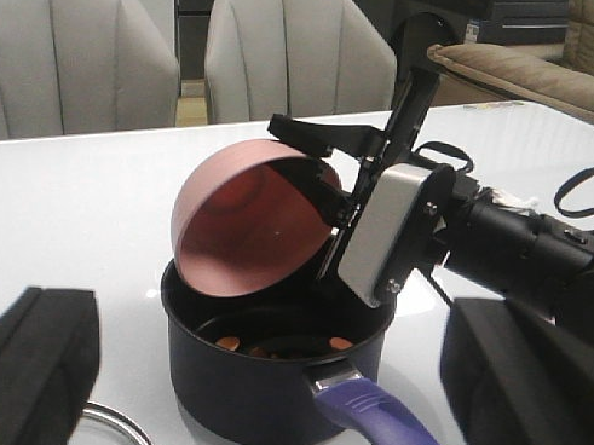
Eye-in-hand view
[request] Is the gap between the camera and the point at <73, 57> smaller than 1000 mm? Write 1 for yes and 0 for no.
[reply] 0
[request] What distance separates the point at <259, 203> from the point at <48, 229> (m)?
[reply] 0.297 m
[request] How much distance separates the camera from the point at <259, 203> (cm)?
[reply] 46.5 cm
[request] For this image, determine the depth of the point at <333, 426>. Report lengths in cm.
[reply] 41.5 cm
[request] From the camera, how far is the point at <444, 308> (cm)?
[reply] 55.9 cm
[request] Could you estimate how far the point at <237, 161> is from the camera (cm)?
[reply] 38.3 cm
